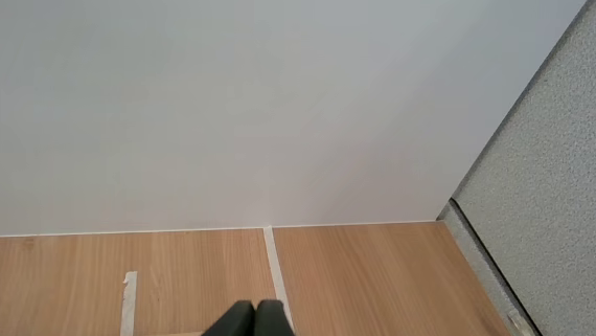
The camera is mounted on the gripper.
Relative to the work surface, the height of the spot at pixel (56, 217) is 31mm.
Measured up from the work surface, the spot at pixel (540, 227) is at 127mm.
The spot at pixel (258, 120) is 173mm above the work surface.
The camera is 401mm above the work surface.
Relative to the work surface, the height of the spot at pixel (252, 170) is 104mm.
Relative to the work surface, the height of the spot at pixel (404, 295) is 0mm.
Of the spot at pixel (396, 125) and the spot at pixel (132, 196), the spot at pixel (132, 196) is lower.
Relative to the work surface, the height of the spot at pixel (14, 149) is 131mm.
